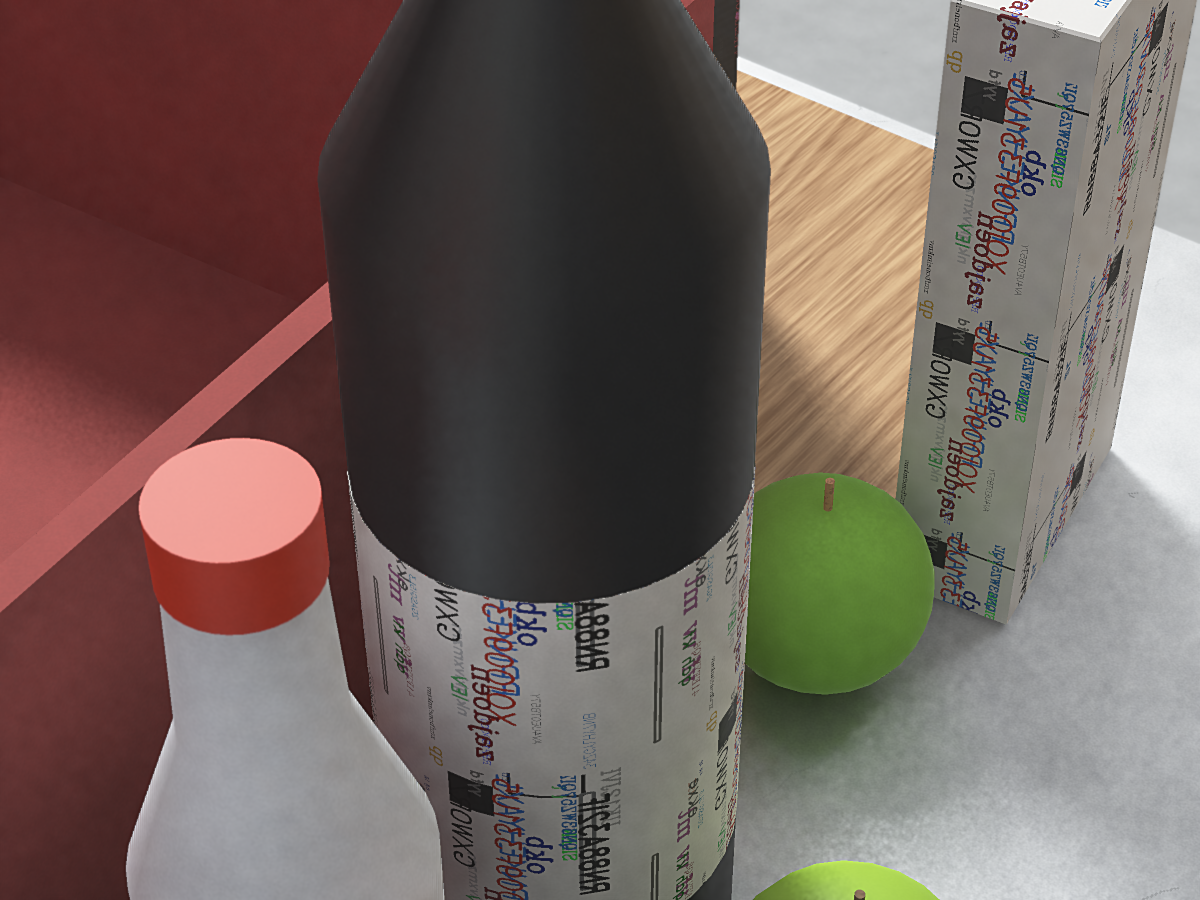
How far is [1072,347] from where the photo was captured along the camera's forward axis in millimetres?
637

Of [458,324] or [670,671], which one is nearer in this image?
[458,324]

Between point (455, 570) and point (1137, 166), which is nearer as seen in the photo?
point (455, 570)

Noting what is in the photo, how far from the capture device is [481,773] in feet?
1.70

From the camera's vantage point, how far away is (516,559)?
46.9cm

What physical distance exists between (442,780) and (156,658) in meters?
0.07

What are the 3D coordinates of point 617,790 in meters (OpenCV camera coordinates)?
(0.004, 0.075, 0.520)

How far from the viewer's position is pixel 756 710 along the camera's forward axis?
0.66 metres

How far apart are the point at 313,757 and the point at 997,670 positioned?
0.30 m

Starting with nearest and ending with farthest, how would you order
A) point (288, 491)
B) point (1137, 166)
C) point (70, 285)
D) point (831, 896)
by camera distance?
point (288, 491), point (831, 896), point (1137, 166), point (70, 285)

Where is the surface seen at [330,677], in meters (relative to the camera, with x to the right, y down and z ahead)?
(-0.047, 0.040, 0.410)

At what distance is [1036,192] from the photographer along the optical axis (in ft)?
1.92

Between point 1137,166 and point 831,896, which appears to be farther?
point 1137,166

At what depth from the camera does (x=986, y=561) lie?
0.67m

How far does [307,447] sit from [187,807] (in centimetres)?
12.8

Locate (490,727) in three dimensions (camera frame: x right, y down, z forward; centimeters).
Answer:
(-2.4, 6.0, 50.5)

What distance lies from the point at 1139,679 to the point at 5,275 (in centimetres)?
40.2

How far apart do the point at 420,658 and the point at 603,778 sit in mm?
50

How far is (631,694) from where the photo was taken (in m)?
0.50

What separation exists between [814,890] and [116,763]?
162mm

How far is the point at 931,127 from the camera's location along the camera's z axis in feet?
8.32

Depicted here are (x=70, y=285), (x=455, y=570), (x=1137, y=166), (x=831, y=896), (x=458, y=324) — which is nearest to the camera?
(x=458, y=324)

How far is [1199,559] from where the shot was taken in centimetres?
70.5
